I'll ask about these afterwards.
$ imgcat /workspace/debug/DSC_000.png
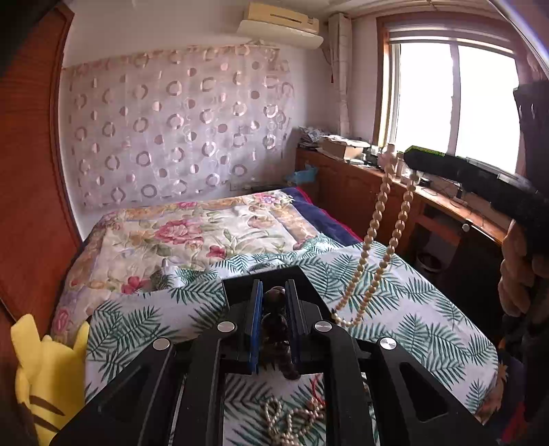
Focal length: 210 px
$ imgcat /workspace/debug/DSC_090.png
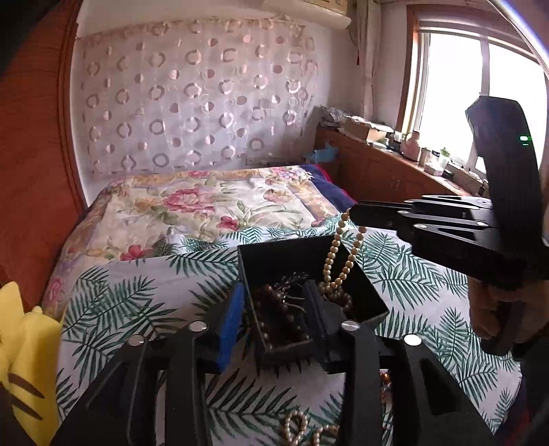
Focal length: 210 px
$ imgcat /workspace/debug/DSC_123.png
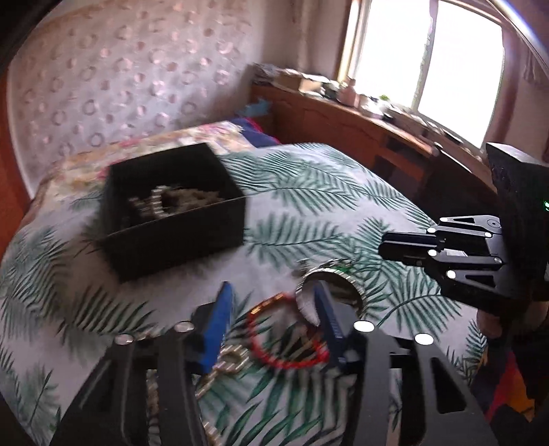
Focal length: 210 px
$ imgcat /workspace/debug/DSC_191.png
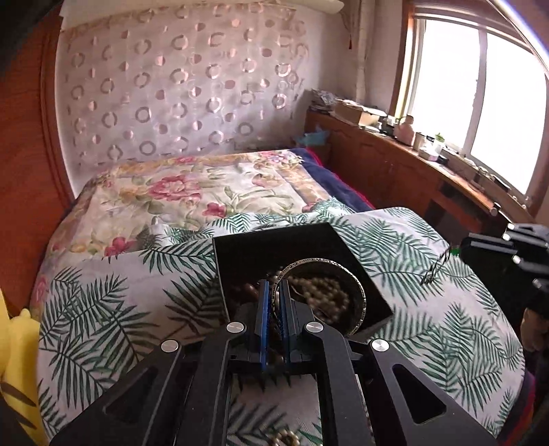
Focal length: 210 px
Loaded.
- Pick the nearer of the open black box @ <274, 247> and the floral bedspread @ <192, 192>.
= open black box
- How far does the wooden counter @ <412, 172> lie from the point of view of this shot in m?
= 1.11
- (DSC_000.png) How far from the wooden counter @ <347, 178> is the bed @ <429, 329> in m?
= 1.57
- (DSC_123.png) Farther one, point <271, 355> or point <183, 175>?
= point <183, 175>
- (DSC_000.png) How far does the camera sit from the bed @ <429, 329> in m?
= 0.28
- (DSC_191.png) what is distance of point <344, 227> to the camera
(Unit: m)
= 0.32
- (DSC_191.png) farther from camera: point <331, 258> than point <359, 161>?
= no
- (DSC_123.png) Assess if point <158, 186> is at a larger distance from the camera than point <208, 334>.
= yes
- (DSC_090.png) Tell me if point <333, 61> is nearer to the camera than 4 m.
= yes
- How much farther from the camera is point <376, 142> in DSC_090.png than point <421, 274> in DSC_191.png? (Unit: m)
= 1.24
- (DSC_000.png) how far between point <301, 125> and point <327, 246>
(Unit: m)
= 1.69
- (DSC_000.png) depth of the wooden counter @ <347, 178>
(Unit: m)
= 1.67
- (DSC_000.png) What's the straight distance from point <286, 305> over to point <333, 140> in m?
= 1.87
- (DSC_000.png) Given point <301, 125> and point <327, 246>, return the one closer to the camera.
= point <327, 246>
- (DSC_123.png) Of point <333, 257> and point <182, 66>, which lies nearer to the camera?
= point <333, 257>
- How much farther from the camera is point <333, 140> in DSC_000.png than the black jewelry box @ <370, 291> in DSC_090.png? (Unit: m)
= 1.48
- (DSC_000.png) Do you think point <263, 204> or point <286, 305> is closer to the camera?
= point <286, 305>
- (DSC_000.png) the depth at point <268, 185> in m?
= 2.24
